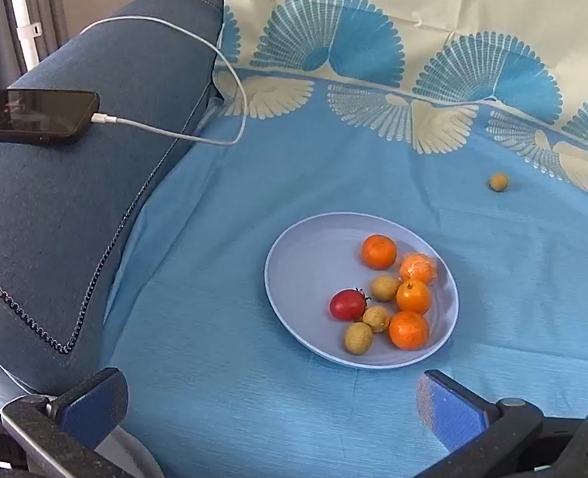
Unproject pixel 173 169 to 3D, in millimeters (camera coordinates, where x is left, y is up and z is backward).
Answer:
(152, 89, -548)

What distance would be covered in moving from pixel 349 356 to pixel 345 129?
15.36 inches

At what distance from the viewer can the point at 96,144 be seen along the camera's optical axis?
1.253 feet

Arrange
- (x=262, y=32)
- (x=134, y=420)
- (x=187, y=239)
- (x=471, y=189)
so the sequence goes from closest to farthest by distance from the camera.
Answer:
(x=134, y=420)
(x=187, y=239)
(x=471, y=189)
(x=262, y=32)

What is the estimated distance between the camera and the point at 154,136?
0.489 m

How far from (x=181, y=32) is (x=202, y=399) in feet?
1.655

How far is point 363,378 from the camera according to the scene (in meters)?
0.383

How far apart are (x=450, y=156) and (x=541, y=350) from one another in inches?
13.32

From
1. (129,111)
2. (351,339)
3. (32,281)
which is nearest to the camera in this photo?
(32,281)

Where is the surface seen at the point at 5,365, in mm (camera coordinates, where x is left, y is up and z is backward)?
(210, -89, -265)

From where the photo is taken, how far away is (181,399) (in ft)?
1.164

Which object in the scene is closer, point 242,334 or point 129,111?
point 242,334

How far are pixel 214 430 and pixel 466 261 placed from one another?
1.123 feet

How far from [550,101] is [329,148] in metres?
0.418

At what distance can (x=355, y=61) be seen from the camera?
0.731 m

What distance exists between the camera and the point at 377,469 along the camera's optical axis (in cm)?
32.6

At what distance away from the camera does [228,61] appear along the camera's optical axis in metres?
0.707

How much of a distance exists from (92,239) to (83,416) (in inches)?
12.22

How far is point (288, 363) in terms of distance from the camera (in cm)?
38.9

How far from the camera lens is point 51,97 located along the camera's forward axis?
368 mm

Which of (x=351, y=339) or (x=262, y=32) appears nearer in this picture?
(x=351, y=339)

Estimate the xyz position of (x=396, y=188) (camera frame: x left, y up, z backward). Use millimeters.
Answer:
(-137, 68, -583)

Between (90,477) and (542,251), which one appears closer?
(90,477)
